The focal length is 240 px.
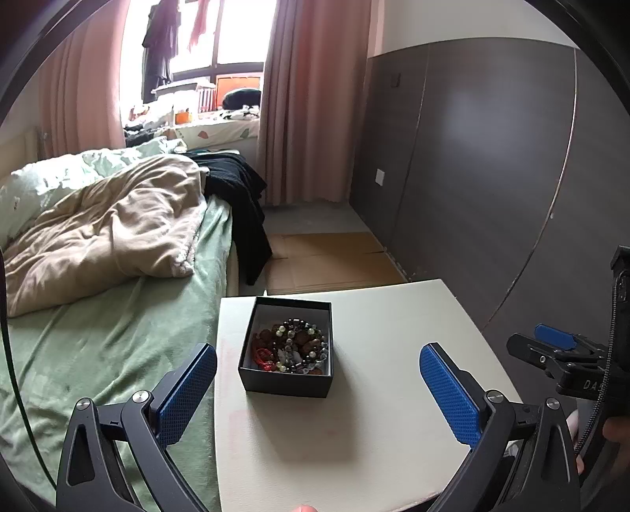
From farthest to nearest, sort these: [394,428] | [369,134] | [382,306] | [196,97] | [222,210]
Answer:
[196,97], [369,134], [222,210], [382,306], [394,428]

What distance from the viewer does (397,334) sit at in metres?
0.361

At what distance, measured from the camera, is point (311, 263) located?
1.217 meters

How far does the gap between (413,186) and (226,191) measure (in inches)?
32.67

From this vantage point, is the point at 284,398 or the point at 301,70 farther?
the point at 301,70

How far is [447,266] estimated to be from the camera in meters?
0.877

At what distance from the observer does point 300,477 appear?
19.0cm

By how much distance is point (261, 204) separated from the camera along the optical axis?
1.606 meters

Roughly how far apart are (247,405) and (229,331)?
120 millimetres

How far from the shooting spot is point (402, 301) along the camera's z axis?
1.372 ft

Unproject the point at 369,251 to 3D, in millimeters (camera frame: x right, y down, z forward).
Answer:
(301, -129, 1350)

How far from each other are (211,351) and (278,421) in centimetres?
20.0

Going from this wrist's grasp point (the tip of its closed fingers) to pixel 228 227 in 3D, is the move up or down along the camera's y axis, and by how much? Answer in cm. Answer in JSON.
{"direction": "up", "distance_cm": 17.2}

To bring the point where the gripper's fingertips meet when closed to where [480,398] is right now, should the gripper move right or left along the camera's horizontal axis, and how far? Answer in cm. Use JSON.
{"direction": "right", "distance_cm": 5.7}

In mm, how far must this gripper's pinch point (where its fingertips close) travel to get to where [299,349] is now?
179

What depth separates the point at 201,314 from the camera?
14.18 inches

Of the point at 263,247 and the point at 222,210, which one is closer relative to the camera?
the point at 222,210

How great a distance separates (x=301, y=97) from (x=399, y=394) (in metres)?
1.581

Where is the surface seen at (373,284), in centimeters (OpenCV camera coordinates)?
(26.6, 5.2, 112.8)

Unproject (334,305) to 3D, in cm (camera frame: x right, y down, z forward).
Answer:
(3.0, 5.3, 40.3)

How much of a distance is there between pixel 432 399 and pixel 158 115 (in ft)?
8.301

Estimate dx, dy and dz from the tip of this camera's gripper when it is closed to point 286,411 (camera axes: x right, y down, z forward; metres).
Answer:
(-0.036, 0.130, 0.124)

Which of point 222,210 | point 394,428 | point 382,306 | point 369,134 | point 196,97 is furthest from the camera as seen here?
point 196,97

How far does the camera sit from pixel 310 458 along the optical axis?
210 millimetres

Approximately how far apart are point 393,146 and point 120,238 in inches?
50.32

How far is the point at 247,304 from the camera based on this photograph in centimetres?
38.4

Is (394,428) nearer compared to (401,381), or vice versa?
(394,428)
